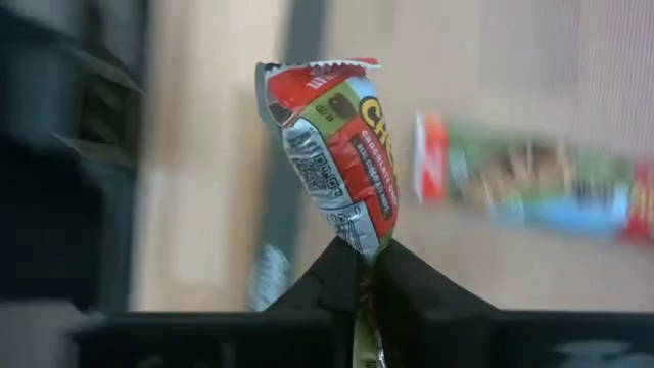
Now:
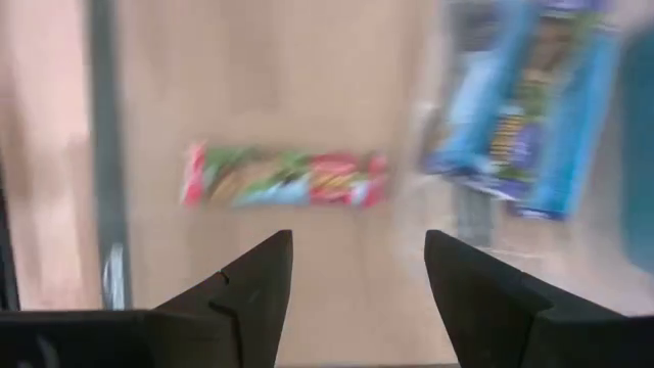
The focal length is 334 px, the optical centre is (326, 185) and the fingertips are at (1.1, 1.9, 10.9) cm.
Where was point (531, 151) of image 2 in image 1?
out of view
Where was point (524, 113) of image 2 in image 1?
out of view
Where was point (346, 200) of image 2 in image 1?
out of view
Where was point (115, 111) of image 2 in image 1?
[320, 50]
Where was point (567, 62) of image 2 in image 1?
out of view
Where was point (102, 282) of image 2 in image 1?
[248, 282]
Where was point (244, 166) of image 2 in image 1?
[519, 159]
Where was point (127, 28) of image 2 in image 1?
out of view
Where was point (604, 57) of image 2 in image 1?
out of view
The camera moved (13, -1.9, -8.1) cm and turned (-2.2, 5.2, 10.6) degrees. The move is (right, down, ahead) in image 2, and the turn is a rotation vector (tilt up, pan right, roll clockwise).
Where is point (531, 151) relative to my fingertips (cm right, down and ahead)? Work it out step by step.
Same point in image 1: out of view, so can't triangulate
Estimated depth ≈ 21.2 cm
Right of the camera ≈ 13.2 cm
Down from the camera ≈ -2.2 cm
From the fingertips = (right, down, depth) - fingertips = (13.2, -2.2, 21.2) - (1.1, 1.9, 10.9) = (12.1, -4.1, 10.3) cm
Between the fingers? no
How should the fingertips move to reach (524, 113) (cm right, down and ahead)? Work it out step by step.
Same point in image 1: out of view, so can't triangulate
Estimated depth ≈ 21.2 cm
Right of the camera = (x - centre x) × depth / focal length = (524 - 326) × 21.2 / 334 = 12.6 cm
Down from the camera = (y - centre y) × depth / focal length = (113 - 185) × 21.2 / 334 = -4.6 cm
From the fingertips = (right, down, depth) - fingertips = (12.6, -4.6, 21.2) - (1.1, 1.9, 10.9) = (11.5, -6.5, 10.3) cm
Between the fingers? no
